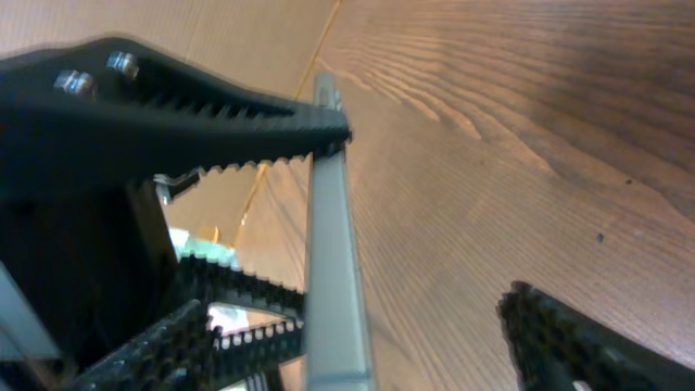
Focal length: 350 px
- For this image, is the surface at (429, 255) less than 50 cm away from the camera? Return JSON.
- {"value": true}
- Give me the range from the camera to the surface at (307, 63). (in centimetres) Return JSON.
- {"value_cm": 70.1}
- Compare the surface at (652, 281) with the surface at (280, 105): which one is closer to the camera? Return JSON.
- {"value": "surface at (280, 105)"}
